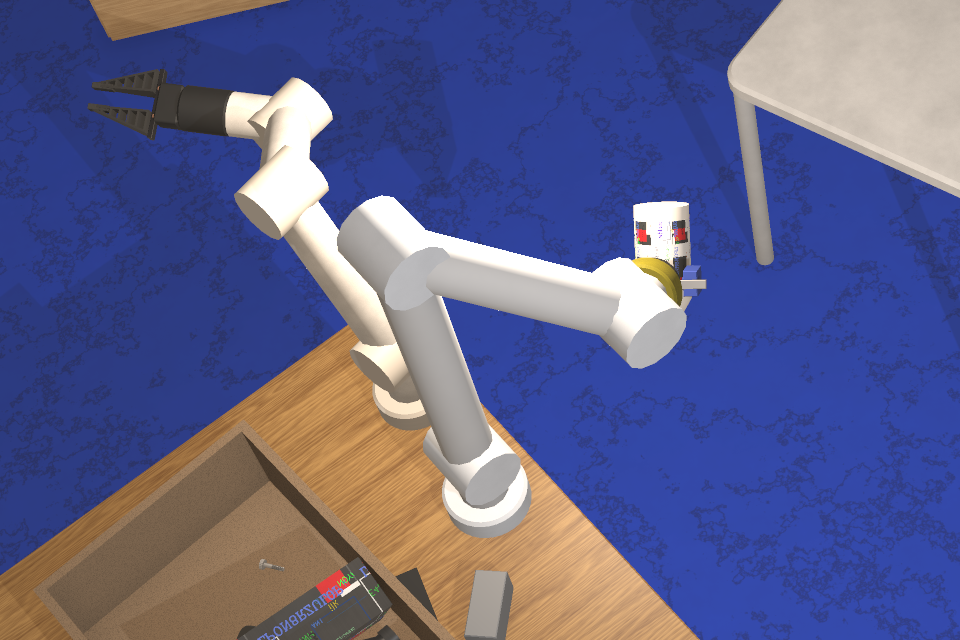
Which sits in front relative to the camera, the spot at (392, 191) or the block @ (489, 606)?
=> the block @ (489, 606)
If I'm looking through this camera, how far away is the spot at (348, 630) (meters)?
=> 2.16 m
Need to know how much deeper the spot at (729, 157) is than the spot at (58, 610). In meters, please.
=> 1.18 m
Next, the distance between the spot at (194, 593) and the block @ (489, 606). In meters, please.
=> 0.36 m
